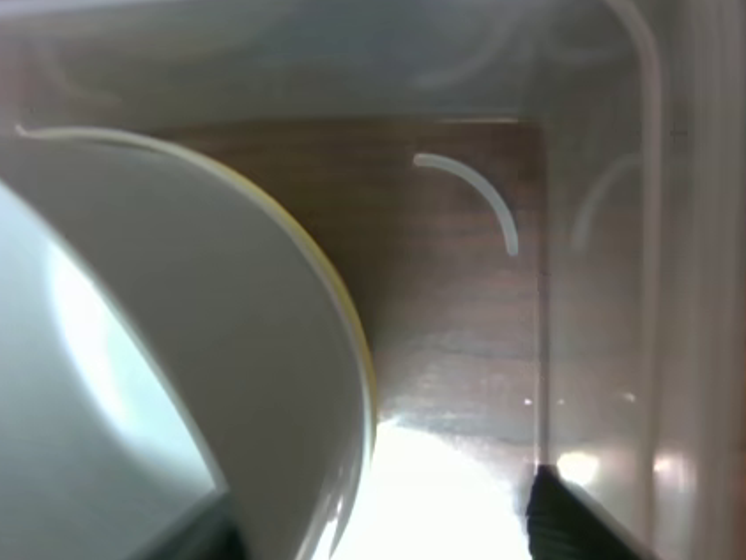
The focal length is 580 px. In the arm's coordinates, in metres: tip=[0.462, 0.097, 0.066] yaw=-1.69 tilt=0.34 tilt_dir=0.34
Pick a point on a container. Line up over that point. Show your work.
Container: pixel (494, 131)
Where the gripper would land: (439, 389)
Gap right in the image ≈ 0.014 m
Gap up in the image ≈ 0.072 m
Image right, in the arm's axes = (cos(yaw), sin(yaw)) = (cos(-1.69), sin(-1.69)) = (-0.119, -0.993)
Image up, in the arm's axes = (-sin(yaw), cos(yaw)) = (0.993, -0.119)
Move = gap right × image right + gap up × image up = 0.014 × (-0.119, -0.993) + 0.072 × (0.993, -0.119) = (0.070, -0.022) m
Goal = tip + move = (0.462, 0.097) + (0.070, -0.022) = (0.532, 0.075) m
Length of the move = √(0.070² + (-0.022)²) = 0.073 m
Lined up already (within 0.02 m)? 0.073 ≥ 0.02, so no
